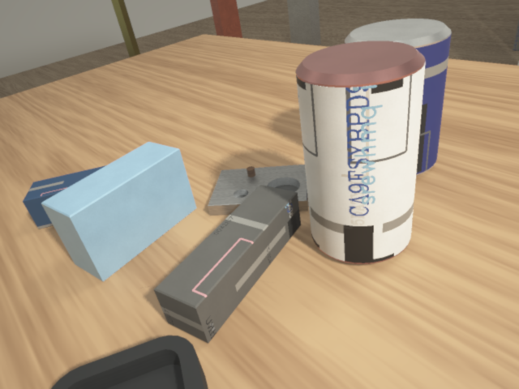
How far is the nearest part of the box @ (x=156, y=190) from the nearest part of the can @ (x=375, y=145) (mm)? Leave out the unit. 103
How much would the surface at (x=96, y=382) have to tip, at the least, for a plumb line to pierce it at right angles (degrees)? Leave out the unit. 90
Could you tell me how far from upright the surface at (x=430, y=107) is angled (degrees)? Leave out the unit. 0
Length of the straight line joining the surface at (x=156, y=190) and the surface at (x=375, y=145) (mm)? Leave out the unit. 164
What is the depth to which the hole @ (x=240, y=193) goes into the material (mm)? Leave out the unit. 6
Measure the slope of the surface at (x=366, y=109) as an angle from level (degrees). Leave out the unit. 90
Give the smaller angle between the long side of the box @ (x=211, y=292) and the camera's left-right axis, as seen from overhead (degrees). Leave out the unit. 58
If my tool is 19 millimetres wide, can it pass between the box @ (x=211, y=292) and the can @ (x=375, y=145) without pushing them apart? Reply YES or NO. NO.
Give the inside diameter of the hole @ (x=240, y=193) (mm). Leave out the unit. 13
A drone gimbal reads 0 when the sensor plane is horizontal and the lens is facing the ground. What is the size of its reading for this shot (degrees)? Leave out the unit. 57
